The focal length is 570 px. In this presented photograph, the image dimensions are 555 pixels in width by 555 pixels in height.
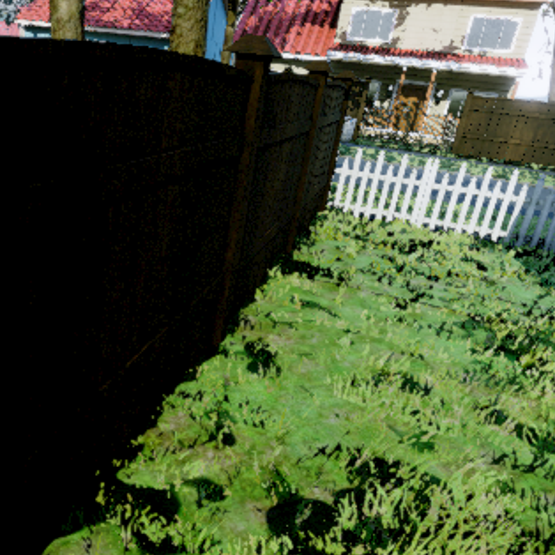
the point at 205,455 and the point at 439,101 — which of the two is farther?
the point at 439,101

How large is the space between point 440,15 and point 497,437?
27.3 meters

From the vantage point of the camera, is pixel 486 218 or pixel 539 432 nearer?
pixel 539 432

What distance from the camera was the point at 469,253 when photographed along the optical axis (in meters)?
8.88

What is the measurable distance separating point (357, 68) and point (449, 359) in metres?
26.0

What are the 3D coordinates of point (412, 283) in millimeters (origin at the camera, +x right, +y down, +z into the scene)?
(1481, 92, 7039)

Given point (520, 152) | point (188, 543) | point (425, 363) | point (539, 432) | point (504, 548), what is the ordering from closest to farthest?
point (188, 543) → point (504, 548) → point (539, 432) → point (425, 363) → point (520, 152)

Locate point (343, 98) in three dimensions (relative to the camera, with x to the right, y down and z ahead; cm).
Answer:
(95, -288, 973)

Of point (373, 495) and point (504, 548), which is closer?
point (504, 548)

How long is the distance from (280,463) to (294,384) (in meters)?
0.97

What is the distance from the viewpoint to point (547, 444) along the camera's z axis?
4015 millimetres

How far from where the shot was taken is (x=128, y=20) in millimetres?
30566

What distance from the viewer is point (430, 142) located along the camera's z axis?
89.1 ft

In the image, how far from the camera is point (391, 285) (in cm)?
678

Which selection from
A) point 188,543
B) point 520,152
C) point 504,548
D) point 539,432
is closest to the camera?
point 188,543

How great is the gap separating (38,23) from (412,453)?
114ft

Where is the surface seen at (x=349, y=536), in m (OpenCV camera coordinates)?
(0.33, 1.27, 2.83)

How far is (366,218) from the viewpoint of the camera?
1040 centimetres

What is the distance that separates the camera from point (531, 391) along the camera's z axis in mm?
4700

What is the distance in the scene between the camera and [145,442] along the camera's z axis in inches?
124

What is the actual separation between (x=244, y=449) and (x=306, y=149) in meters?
4.50

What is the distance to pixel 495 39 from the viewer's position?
27526mm

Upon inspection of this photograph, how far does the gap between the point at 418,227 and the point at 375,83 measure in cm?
2032
